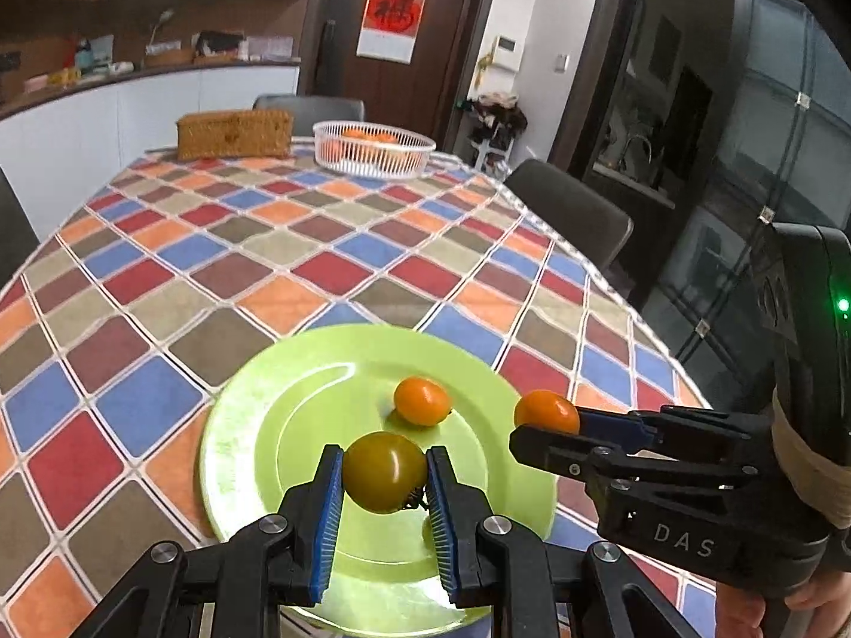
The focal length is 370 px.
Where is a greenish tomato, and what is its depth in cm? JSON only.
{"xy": [383, 465], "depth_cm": 10.6}
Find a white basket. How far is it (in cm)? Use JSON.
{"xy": [400, 160], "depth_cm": 64.9}
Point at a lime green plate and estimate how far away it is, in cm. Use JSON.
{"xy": [320, 386], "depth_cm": 25.0}
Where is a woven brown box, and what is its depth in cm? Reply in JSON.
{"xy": [217, 133], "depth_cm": 59.6}
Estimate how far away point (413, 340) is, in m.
0.287
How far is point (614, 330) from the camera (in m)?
0.413
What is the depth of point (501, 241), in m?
0.532
